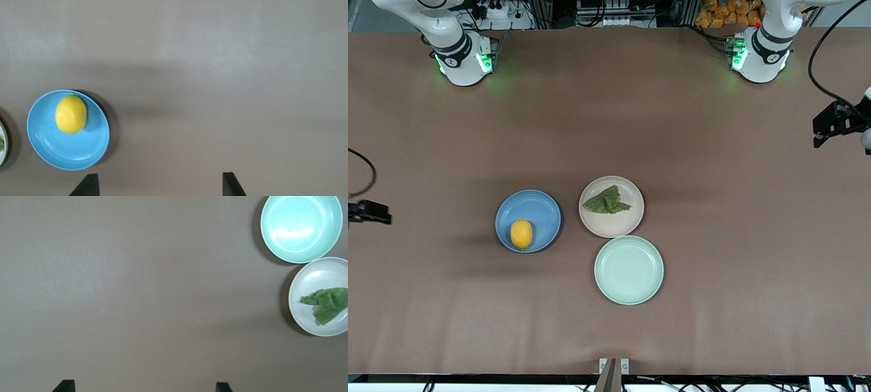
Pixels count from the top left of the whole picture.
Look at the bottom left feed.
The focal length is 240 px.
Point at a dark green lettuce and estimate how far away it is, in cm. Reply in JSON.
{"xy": [330, 303], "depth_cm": 58.9}
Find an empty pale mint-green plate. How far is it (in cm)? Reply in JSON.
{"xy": [300, 221], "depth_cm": 58.9}
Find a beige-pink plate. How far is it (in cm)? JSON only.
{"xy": [322, 274], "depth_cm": 59.8}
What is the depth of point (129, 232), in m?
0.60
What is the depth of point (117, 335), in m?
0.62
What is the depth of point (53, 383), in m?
0.63
